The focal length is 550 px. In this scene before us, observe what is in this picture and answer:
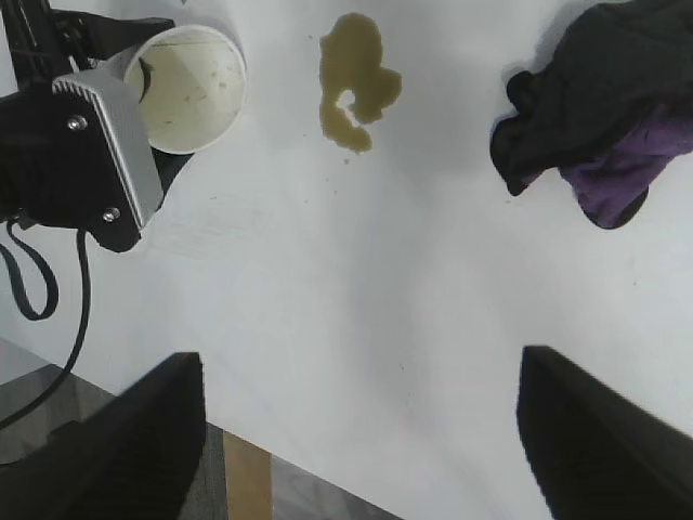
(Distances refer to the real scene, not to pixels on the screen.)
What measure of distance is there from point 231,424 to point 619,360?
1.044 feet

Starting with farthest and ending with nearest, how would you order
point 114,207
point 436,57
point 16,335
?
point 16,335 → point 436,57 → point 114,207

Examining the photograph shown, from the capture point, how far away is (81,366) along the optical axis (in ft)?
1.89

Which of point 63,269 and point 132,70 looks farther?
point 63,269

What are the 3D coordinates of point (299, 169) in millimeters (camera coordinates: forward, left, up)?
(387, 35, 55)

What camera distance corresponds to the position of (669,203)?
0.28 metres

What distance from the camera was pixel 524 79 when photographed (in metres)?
0.28

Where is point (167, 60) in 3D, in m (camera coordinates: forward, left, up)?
(0.372, 0.121, 0.125)

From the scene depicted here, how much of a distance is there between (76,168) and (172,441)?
0.552ft

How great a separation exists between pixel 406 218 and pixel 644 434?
0.904 ft

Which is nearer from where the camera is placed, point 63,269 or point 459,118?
point 459,118

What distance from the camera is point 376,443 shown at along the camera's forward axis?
406 mm

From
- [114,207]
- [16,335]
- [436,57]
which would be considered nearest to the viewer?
[114,207]

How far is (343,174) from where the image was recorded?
370 millimetres

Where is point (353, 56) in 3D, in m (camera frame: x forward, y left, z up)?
(0.346, -0.002, 0.119)

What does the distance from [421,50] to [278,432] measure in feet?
1.03

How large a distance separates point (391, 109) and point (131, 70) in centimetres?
15.9

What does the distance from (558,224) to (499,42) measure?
4.09 inches

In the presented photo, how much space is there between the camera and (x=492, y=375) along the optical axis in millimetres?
350

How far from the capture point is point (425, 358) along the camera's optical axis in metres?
0.37

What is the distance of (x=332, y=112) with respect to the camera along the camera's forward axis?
0.36m

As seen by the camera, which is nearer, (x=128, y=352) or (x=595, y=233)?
(x=595, y=233)

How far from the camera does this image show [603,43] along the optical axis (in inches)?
9.68
